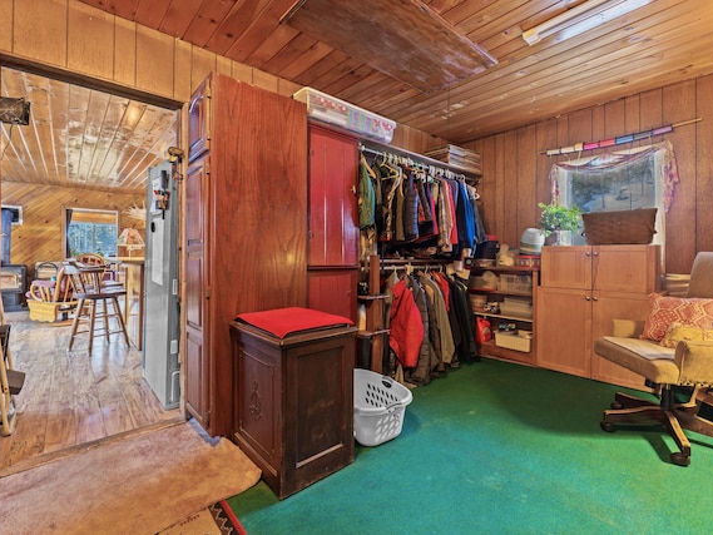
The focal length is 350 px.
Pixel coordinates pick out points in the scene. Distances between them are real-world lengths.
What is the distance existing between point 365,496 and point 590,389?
218cm

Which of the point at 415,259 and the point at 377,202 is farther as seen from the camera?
the point at 415,259

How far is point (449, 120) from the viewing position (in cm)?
359

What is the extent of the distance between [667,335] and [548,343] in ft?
3.57

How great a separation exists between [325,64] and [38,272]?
7.45 metres

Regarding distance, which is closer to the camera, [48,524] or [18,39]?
[48,524]

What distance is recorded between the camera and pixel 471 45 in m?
2.22

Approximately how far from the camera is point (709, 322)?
6.78ft

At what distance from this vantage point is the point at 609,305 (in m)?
2.85

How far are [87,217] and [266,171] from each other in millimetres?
7597

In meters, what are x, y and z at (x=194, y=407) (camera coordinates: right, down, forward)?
(-0.97, 0.85, 2.15)

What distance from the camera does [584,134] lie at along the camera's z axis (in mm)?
3324

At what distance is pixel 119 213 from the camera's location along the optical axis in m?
7.74

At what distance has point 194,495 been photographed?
61.7 inches

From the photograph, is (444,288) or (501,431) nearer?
(501,431)

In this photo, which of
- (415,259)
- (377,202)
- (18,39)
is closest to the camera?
(18,39)

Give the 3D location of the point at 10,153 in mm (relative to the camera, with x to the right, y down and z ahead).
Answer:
(-4566, -1511, 4789)

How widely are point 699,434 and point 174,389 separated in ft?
10.9

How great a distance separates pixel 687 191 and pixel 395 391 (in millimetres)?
2940

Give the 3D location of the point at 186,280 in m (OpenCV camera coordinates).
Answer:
(-1.08, 0.08, 2.25)

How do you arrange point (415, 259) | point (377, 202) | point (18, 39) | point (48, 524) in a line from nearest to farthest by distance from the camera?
point (48, 524), point (18, 39), point (377, 202), point (415, 259)

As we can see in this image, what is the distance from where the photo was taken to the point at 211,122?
1.91 m

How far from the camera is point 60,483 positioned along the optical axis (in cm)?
167
